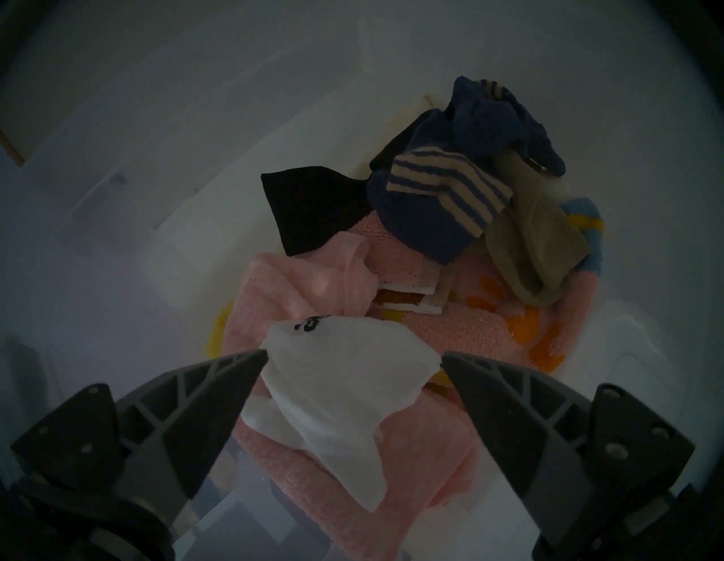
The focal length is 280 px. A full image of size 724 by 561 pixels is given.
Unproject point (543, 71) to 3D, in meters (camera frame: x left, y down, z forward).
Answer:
(-0.235, -0.259, 0.289)

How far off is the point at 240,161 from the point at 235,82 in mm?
111

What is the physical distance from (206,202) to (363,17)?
386 mm

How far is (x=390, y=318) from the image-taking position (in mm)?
206

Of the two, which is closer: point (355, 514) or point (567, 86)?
point (355, 514)

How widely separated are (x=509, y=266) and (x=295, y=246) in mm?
160

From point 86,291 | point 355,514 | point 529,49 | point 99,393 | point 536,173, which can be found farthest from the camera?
point 86,291

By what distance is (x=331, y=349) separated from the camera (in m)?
0.136

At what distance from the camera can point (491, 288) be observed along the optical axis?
0.657 feet

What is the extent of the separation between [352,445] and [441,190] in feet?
0.511

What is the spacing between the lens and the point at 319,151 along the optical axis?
389 mm

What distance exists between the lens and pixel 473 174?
0.167 m

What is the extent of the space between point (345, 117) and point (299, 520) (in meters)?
0.506

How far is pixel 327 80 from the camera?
0.435 m

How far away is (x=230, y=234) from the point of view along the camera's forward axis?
0.336 meters

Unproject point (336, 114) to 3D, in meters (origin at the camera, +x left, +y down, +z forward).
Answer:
(0.034, -0.260, 0.426)

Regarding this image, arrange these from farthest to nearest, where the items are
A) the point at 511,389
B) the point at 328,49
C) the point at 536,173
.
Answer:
the point at 328,49 > the point at 536,173 > the point at 511,389

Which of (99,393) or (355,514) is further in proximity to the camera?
(355,514)

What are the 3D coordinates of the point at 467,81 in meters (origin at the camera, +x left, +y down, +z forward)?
(-0.089, -0.157, 0.202)

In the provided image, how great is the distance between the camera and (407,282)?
0.206m

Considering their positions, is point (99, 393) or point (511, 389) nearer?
point (99, 393)

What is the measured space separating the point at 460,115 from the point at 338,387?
0.675 feet

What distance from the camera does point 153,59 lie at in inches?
9.22
